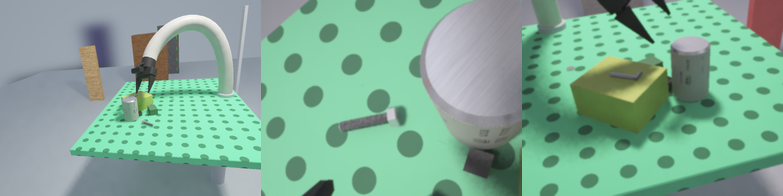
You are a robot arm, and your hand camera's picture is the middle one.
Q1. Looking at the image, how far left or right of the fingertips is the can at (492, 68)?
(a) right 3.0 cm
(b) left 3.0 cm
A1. (a)

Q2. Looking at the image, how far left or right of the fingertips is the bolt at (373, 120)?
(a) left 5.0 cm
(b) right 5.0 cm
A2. (a)

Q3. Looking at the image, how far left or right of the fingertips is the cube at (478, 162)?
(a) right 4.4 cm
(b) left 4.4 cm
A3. (a)

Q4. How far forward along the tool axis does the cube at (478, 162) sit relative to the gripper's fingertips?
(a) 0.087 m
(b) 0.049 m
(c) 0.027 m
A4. (a)

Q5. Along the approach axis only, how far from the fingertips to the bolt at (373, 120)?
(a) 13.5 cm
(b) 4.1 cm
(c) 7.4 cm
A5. (a)

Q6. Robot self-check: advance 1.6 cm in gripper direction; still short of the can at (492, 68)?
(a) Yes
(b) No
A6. (a)

